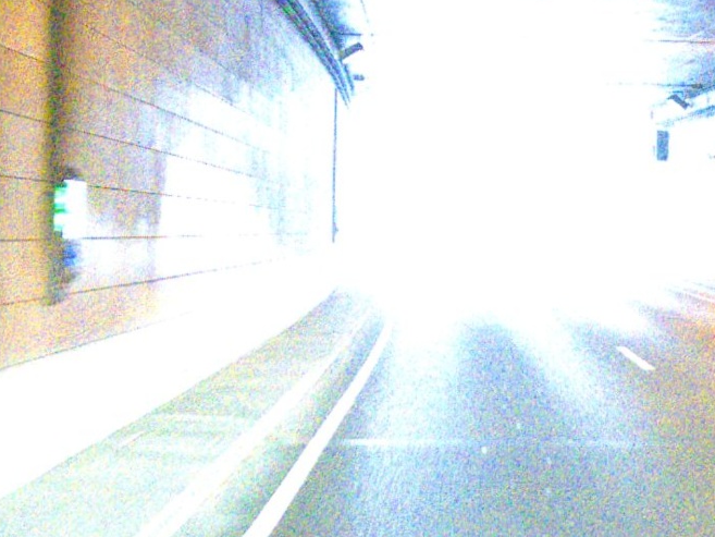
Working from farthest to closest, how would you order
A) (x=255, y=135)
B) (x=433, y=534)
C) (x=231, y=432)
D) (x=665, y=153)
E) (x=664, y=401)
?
(x=665, y=153), (x=255, y=135), (x=664, y=401), (x=231, y=432), (x=433, y=534)

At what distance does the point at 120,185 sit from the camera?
38.2ft

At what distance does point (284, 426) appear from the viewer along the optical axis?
13550mm

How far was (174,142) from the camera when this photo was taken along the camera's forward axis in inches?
540

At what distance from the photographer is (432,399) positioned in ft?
51.3

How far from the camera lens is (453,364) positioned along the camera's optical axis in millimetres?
19399

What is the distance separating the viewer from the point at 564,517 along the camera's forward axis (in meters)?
9.18

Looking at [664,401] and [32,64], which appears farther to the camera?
[664,401]

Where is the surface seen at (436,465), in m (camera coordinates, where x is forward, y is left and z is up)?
(11.39, -0.52, -1.21)

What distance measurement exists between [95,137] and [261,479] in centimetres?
221

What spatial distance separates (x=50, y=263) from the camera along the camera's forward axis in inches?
384

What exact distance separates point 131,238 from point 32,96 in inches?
112

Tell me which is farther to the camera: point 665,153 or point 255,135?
point 665,153

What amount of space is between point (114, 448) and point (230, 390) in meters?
3.80

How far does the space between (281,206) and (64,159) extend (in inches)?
473

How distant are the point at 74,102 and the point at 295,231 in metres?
13.8

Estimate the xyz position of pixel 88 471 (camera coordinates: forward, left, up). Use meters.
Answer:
(9.88, 1.47, -1.06)

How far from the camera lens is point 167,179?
44.2 ft

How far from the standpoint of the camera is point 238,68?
17631 millimetres

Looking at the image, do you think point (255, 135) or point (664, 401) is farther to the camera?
point (255, 135)

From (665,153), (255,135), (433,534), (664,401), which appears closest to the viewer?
(433,534)

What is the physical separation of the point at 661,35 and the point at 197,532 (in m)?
24.0

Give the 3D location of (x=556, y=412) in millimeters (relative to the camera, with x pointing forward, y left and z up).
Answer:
(14551, -1657, -1135)
